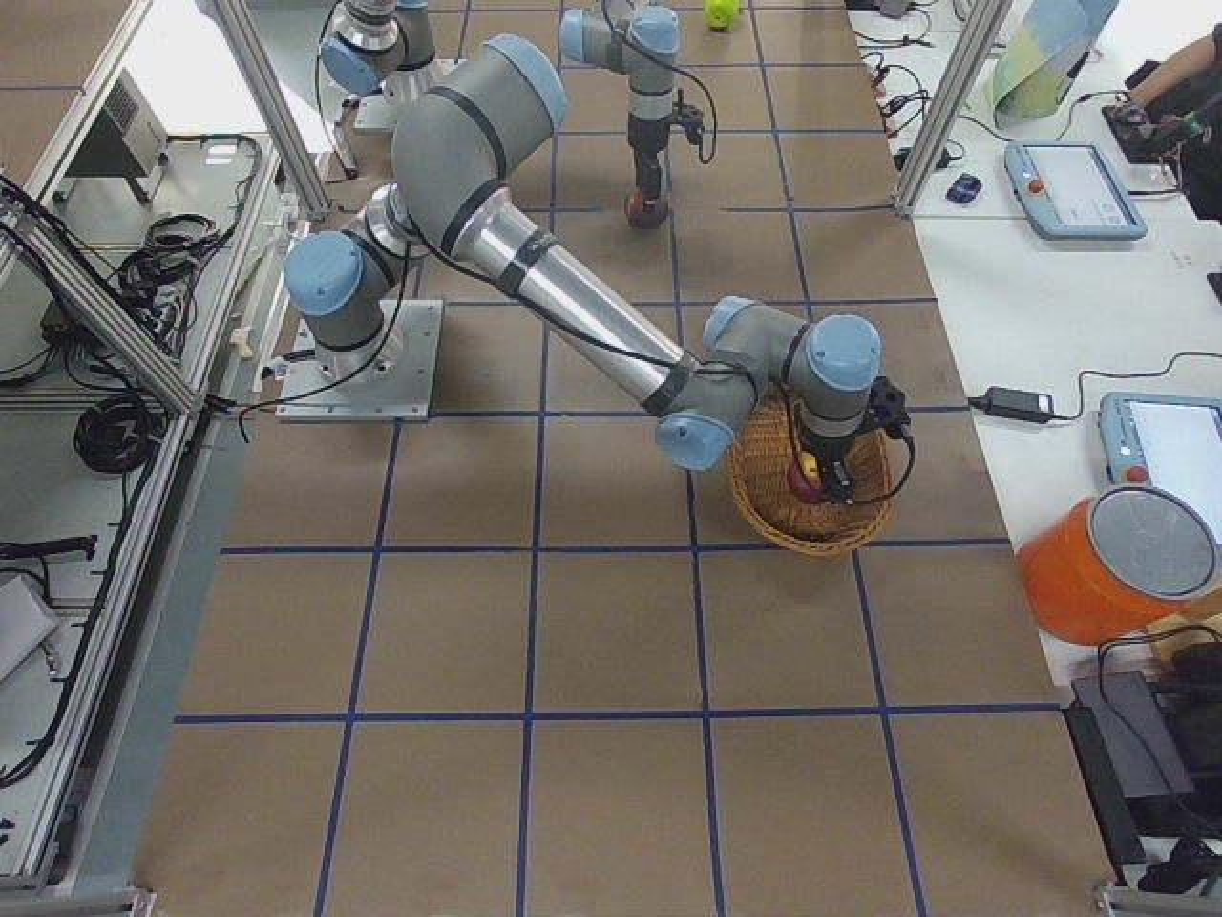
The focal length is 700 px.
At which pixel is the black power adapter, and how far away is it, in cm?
(1011, 404), 125.5 cm
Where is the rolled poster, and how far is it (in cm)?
(1047, 46), 148.6 cm
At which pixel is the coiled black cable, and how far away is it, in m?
(111, 434), 1.989 m
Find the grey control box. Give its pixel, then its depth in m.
(128, 134), 2.204 m
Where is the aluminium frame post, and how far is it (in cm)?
(974, 41), 110.2 cm
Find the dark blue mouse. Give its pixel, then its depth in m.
(967, 188), 1.533 m
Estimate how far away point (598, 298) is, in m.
0.73
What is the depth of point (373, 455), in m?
1.15
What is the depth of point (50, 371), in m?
2.04
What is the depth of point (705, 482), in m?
1.12
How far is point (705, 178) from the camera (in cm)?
146.7
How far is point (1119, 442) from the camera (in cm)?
118.9
